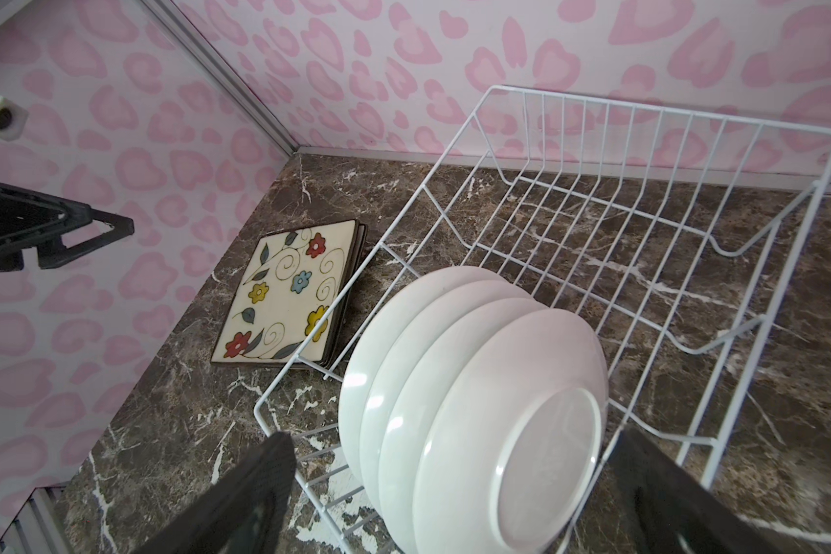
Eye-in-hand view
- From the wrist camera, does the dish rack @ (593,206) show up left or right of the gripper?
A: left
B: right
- B: right
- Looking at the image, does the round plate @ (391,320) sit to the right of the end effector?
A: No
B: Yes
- A: No
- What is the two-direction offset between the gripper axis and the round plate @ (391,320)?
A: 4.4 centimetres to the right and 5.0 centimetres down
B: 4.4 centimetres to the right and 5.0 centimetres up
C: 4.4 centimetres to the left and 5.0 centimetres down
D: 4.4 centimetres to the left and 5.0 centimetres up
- C: 4.4 centimetres to the left and 5.0 centimetres down
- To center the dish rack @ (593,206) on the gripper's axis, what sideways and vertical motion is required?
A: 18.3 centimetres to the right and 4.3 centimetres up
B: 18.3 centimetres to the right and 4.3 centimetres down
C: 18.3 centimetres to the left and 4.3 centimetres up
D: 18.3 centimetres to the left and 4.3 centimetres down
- B: 18.3 centimetres to the right and 4.3 centimetres down
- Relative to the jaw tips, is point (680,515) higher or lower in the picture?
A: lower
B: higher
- A: lower
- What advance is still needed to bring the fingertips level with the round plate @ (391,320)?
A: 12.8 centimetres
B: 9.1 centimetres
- A: 12.8 centimetres
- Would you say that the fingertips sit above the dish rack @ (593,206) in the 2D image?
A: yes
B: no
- B: no
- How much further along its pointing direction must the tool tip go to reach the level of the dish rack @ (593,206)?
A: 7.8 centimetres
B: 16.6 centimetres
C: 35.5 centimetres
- C: 35.5 centimetres
